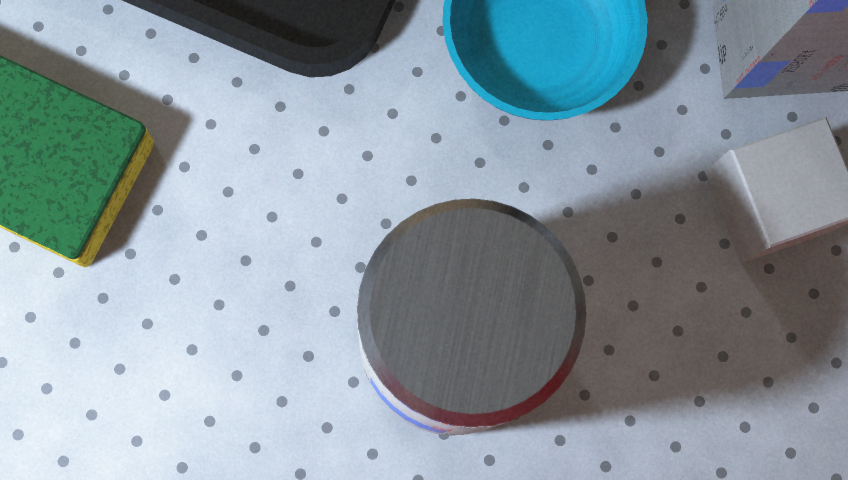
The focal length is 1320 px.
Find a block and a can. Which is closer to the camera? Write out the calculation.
Block: pixel (781, 189), depth: about 50.2 cm
Can: pixel (469, 316), depth: about 41.9 cm
Comparison: 41.9 < 50.2
Answer: can
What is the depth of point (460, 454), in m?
0.52
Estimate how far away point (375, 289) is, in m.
0.42
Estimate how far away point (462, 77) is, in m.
0.53
